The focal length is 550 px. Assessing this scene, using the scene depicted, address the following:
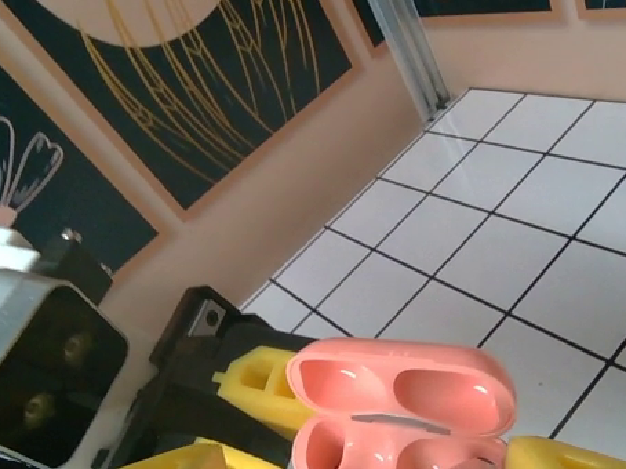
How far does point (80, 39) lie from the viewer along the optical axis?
60.0cm

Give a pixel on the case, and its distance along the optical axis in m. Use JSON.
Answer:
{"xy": [400, 414], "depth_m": 0.130}

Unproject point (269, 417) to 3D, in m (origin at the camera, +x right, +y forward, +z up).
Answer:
(-0.013, 0.162, -0.055)

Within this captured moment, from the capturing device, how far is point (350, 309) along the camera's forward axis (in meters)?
0.585

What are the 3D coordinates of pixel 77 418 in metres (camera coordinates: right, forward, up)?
(-0.064, 0.150, -0.050)

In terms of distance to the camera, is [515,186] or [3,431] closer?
[3,431]

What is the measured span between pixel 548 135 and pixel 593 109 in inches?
2.30

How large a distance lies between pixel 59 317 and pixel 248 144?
0.601 m

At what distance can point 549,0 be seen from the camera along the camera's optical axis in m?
0.589

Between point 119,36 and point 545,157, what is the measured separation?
0.488 meters

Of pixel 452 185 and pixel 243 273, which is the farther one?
pixel 243 273

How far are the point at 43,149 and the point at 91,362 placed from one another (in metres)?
0.523

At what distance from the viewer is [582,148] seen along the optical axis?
1.901 feet

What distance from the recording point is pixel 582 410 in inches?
14.97

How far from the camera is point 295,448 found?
14.5cm

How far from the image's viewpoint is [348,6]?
750 millimetres

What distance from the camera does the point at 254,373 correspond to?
0.567 feet

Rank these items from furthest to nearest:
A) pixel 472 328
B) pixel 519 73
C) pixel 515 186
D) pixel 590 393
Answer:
pixel 519 73 → pixel 515 186 → pixel 472 328 → pixel 590 393
